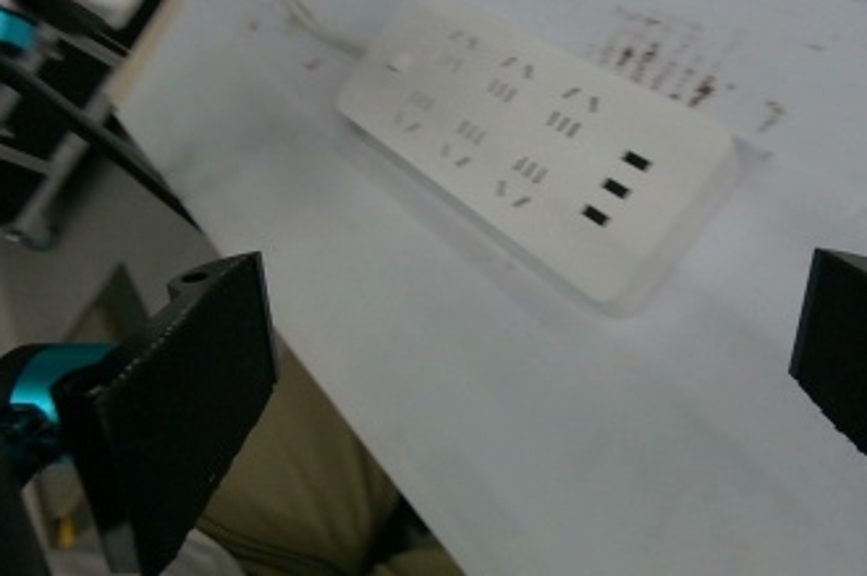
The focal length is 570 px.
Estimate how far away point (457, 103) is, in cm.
29.2
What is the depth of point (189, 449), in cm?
7.3
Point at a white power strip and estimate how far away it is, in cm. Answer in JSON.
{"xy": [585, 163], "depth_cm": 24.7}
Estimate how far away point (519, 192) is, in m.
0.259
